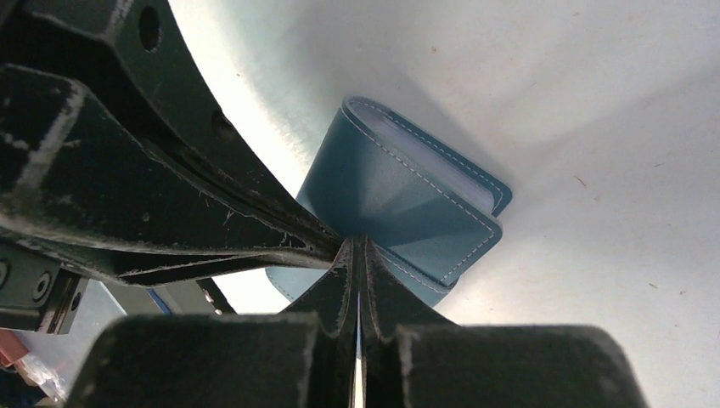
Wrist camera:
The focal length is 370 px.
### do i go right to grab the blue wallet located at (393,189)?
yes

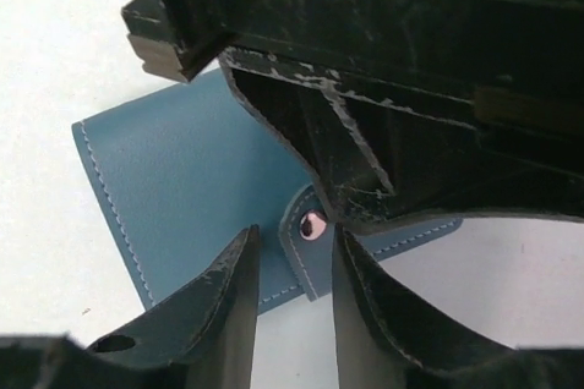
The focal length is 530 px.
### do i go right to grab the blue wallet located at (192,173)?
no

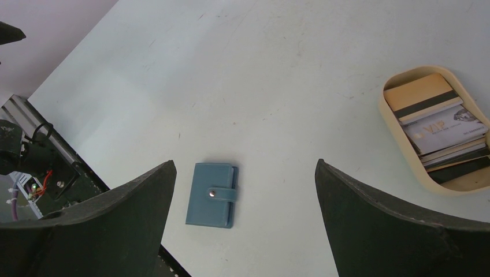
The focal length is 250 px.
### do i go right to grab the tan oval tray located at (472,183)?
yes

